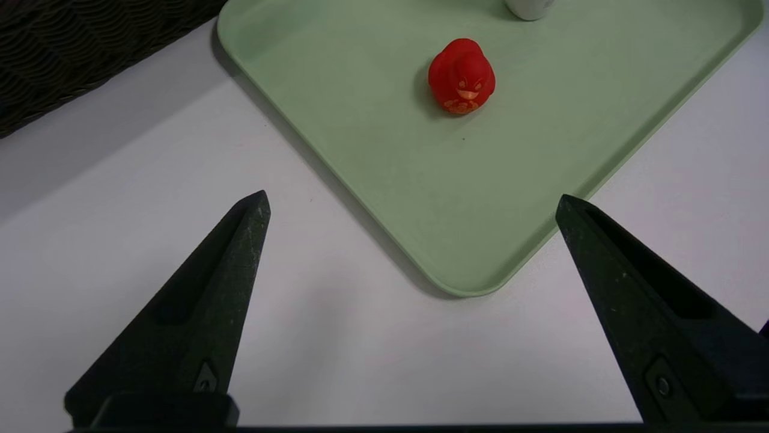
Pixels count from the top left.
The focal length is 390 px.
Tell me how wide the red duck at pixel (461, 77) is.
Somewhere near 4.2 centimetres.
Find the distance between the red duck at pixel (461, 77) and the camera.
Depth: 24.5 centimetres.
distance from camera to the dark brown basket at pixel (53, 53)?
About 21.0 centimetres from the camera.
